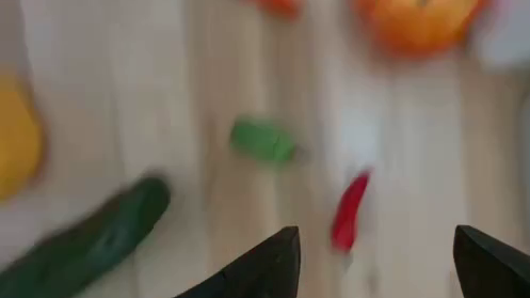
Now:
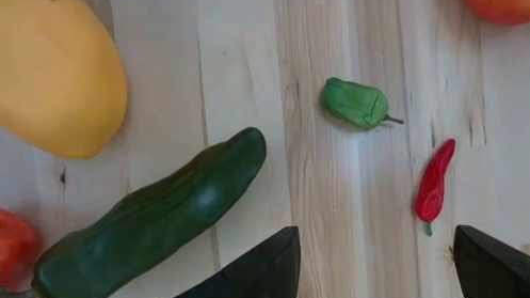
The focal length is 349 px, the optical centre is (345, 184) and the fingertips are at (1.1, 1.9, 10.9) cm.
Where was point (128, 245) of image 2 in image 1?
[34, 288]
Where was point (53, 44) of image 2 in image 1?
out of view
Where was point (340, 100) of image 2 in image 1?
[250, 140]
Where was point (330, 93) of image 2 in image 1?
[237, 133]
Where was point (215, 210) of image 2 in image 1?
[117, 255]
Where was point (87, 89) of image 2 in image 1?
out of view
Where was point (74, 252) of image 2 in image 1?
out of view
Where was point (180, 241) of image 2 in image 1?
[85, 284]
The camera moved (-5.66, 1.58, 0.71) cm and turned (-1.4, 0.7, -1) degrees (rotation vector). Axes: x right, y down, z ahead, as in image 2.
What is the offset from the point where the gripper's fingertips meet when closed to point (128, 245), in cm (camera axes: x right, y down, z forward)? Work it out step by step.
In image 1: (34, 288)
Lens distortion: small
Corrected for the turn = (34, 288) rotated by (1.4, -0.7, 1) degrees = (27, 274)
Parallax in x = 27 - 128 = -101 px
Pixels from centre = 27 - 345 = -318 px
Depth = (focal length * move right - pixels from centre * move ahead) / parallax = (349 * (-5.66) - (-318) * 0.71) / (-101) = (-1975.34 - (-225.78)) / (-101) = -1749.56 / (-101) = 17.3 cm
Right of the camera: about -10.9 cm
Down from the camera: about 3.1 cm
From the fingertips = (right, down, depth) - fingertips = (-10.9, 3.1, 17.3) - (1.1, 1.9, 10.9) = (-12.0, 1.2, 6.4) cm
Is that point where the fingertips would close? no
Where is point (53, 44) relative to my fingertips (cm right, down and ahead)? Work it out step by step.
In image 1: out of view, so can't triangulate
Estimated depth: about 14.1 cm
Right of the camera = (x - centre x) * depth / focal length = (53 - 345) * 14.1 / 349 = -11.8 cm
Down from the camera = (y - centre y) * depth / focal length = (44 - 184) * 14.1 / 349 = -5.7 cm
From the fingertips = (right, down, depth) - fingertips = (-11.8, -5.7, 14.1) - (1.1, 1.9, 10.9) = (-12.9, -7.6, 3.2) cm
Is that point where the fingertips would close? no
